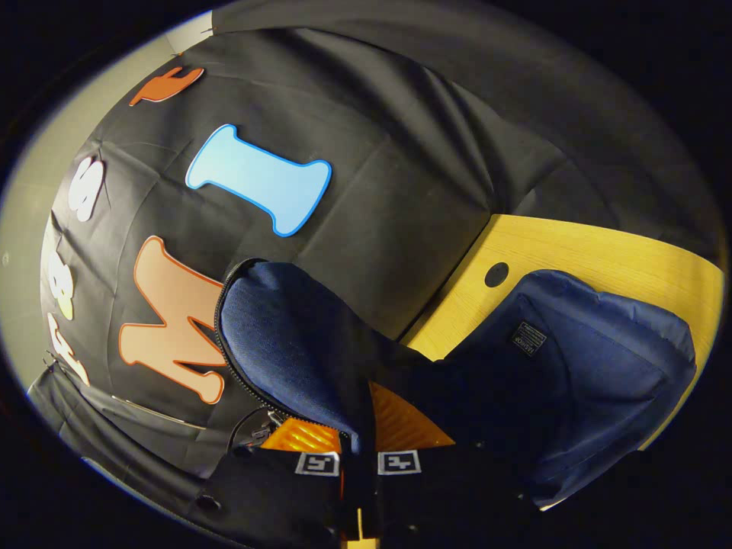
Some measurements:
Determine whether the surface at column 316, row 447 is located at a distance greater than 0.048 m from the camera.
Yes.
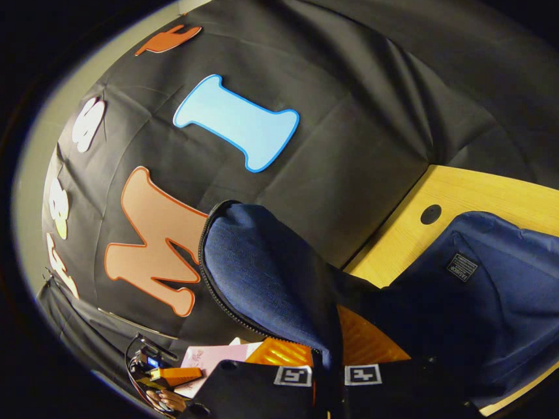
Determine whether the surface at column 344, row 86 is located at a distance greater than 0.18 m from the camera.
Yes.
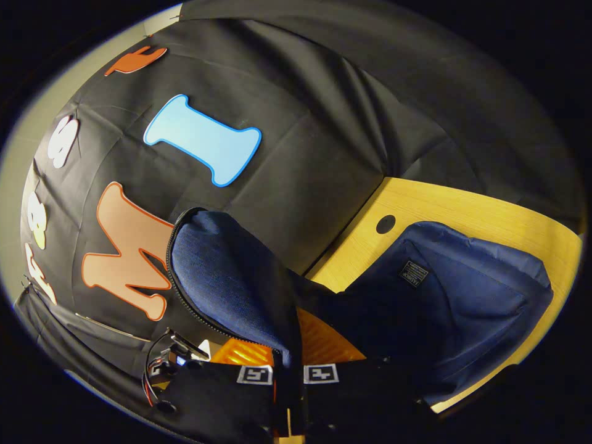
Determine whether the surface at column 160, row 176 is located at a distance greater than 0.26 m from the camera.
Yes.
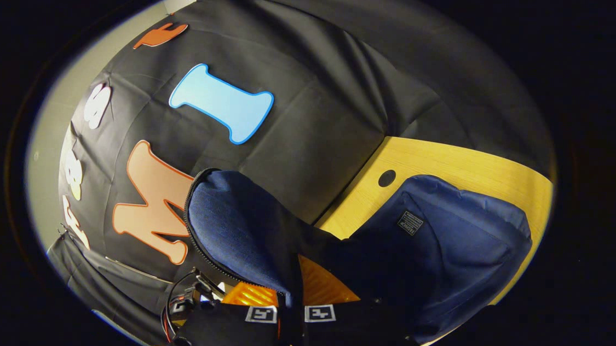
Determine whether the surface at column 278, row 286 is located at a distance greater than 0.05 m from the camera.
Yes.
